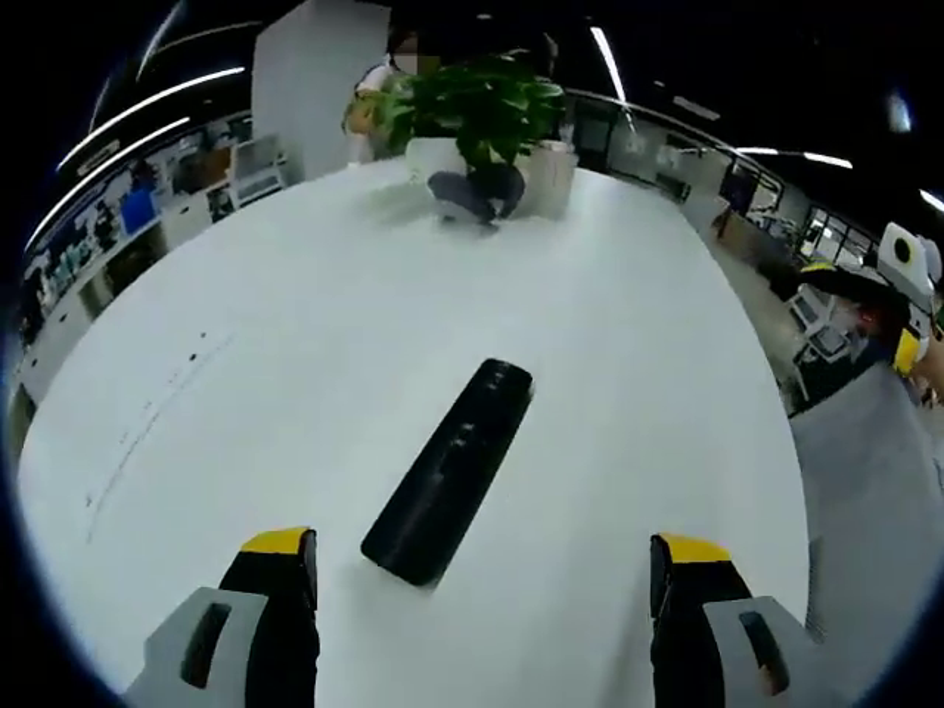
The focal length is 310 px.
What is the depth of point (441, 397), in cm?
20.8
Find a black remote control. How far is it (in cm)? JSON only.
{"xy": [415, 537], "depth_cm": 13.2}
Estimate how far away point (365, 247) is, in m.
0.35
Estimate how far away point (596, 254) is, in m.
0.41
